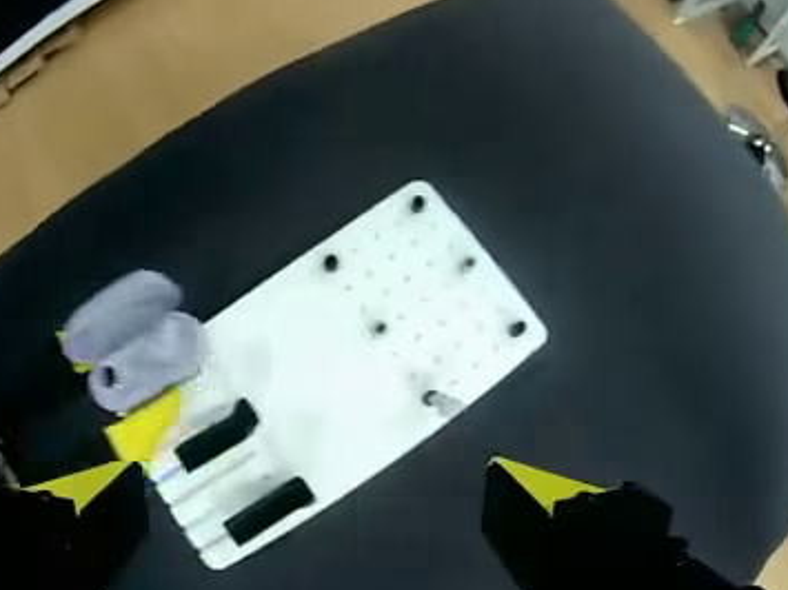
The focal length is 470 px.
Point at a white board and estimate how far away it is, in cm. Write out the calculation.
Pixel: (394, 324)
Endpoints: (261, 284), (389, 465)
Size in pixels = sqrt((389 - 261)**2 + (465 - 284)**2) = 222 px
Real size ~ 16.0 cm
Depth = focal length * real size / size in pixels = 470 * 16.0 / 222 = 33.9 cm
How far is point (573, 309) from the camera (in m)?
0.330
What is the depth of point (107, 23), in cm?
146.8
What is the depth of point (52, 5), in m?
1.300
